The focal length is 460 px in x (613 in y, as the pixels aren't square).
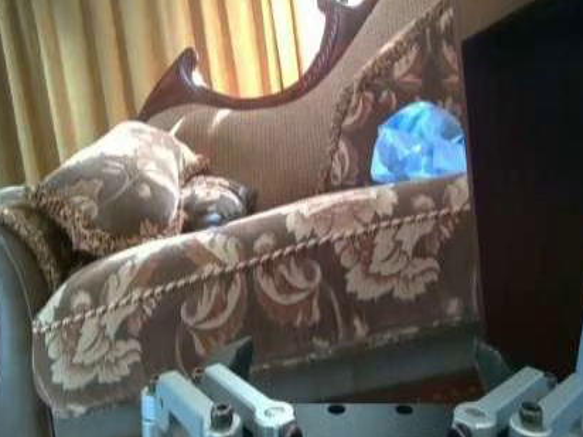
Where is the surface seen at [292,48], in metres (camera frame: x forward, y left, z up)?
(2.301, -0.009, 0.639)

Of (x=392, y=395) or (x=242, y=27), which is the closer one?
(x=392, y=395)

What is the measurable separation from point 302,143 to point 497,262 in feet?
4.012

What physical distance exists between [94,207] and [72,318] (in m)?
0.222

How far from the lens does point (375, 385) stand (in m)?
1.000

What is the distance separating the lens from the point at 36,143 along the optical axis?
2.510 metres

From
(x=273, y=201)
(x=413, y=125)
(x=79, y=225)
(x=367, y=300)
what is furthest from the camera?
(x=273, y=201)

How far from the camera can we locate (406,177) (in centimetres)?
119.4

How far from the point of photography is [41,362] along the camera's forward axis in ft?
3.207

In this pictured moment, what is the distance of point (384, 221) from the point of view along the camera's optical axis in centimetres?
90.8

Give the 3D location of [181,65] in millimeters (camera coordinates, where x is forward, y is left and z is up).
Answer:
(1891, 436, 463)

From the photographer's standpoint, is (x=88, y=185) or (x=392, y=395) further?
(x=88, y=185)

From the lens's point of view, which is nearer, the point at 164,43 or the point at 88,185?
the point at 88,185

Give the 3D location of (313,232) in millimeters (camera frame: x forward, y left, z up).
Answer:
(930, -47, -21)

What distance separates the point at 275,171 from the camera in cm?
173.5

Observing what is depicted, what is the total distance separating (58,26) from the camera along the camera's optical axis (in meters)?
2.438

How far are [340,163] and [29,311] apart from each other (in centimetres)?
89.8

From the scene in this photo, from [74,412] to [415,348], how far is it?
711 millimetres

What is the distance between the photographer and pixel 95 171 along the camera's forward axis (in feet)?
3.820

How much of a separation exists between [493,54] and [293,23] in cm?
189.5

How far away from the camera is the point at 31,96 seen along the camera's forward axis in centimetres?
249.1

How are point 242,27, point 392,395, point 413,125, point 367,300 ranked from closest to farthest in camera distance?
point 367,300 < point 392,395 < point 413,125 < point 242,27

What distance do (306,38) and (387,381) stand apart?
1.630 m
